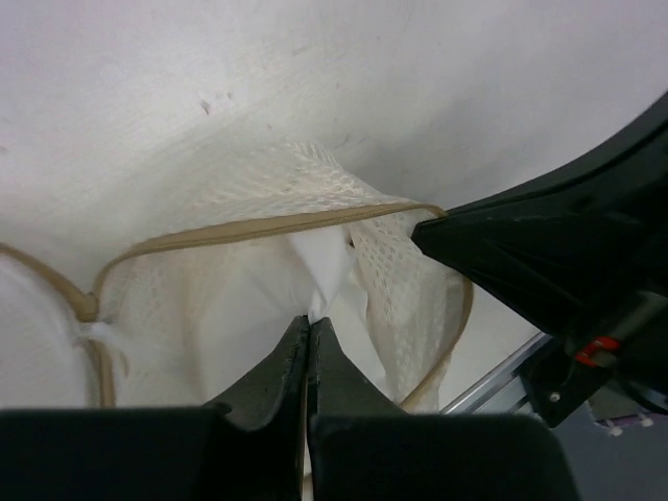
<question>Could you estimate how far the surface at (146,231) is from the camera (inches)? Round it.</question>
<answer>Depth: 9in.</answer>
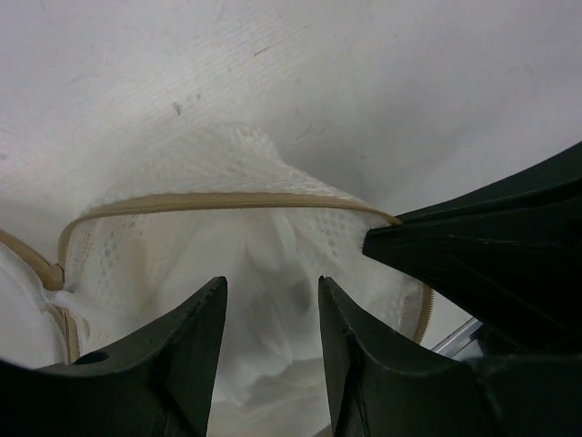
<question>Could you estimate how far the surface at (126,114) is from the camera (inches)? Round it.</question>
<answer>Depth: 8in.</answer>
